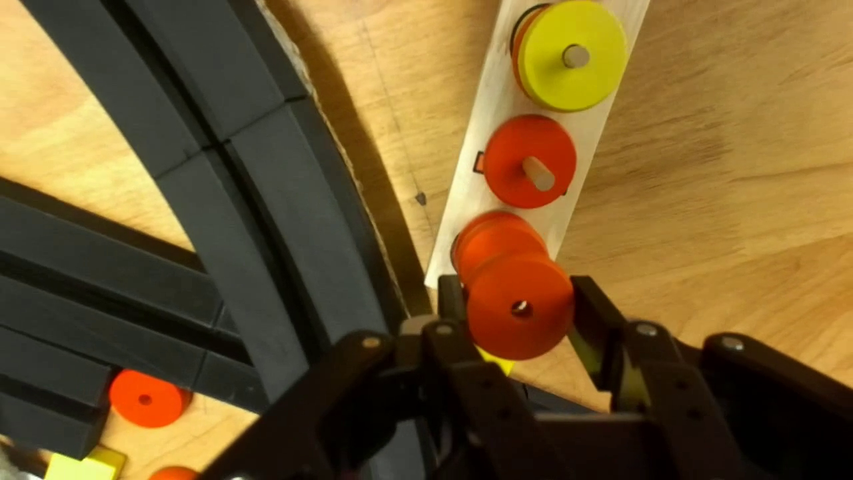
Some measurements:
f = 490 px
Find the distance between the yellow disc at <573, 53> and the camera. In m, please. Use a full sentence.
From the viewpoint of this photo, the yellow disc at <573, 53> is 0.165m away.

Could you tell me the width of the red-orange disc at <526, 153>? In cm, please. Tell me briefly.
The red-orange disc at <526, 153> has a width of 3.7cm.

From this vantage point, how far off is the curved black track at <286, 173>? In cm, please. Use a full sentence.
From the viewpoint of this photo, the curved black track at <286, 173> is 17.0cm away.

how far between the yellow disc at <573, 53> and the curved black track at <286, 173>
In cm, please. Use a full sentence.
The segment joining the yellow disc at <573, 53> and the curved black track at <286, 173> has a length of 10.6cm.

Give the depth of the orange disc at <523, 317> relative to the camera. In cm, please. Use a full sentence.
The orange disc at <523, 317> has a depth from the camera of 16.1cm.

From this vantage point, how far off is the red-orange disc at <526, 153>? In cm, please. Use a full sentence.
The red-orange disc at <526, 153> lies at roughly 19.2cm from the camera.

